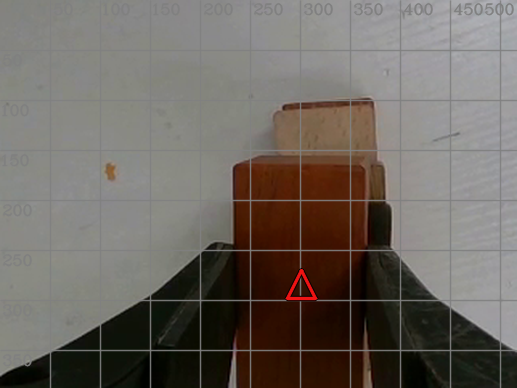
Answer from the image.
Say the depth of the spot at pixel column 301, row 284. 140 mm
